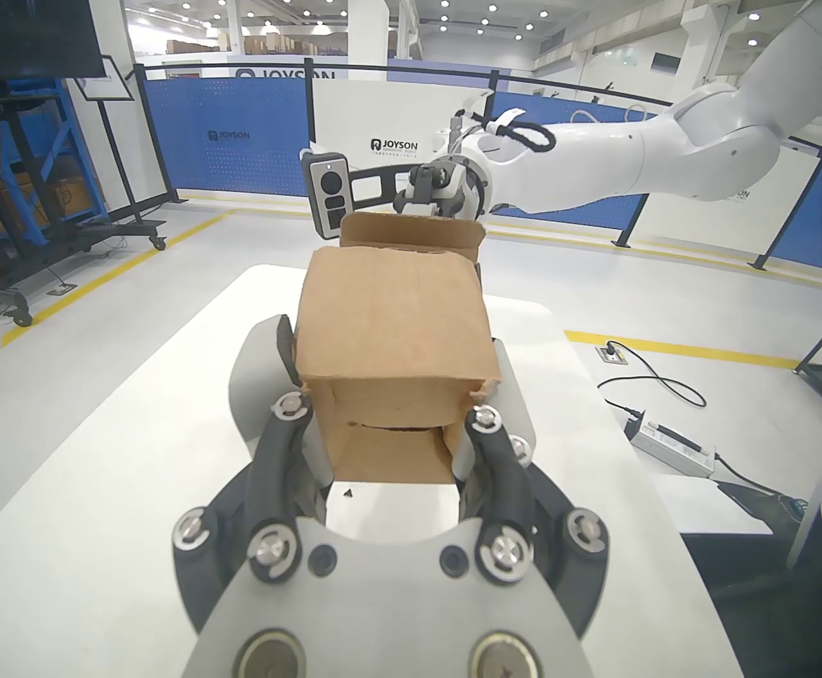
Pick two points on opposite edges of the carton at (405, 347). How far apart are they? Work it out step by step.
Actual size: about 6.7 cm
Opposite edges: (294, 345), (494, 349)
Size in the image = sqrt((494 - 294)^2 + (349 - 345)^2) = 200 px
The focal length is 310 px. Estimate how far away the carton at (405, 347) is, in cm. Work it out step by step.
Depth = focal length * actual size / size in the image = 310 * 6.7 / 200 = 10.4 cm
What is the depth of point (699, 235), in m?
2.740
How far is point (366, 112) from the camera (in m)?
2.409
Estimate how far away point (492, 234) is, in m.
2.891
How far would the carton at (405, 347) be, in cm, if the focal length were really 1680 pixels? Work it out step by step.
Depth = focal length * actual size / size in the image = 1680 * 6.7 / 200 = 56.3 cm
